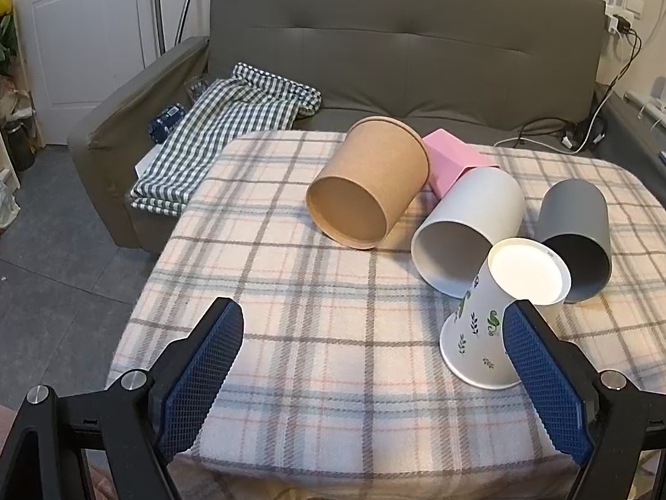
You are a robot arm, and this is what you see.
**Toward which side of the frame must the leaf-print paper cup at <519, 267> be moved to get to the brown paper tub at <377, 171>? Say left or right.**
Left.

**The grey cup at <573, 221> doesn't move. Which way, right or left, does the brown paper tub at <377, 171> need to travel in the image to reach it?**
Right.

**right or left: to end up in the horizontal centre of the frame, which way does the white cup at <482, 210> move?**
Left.

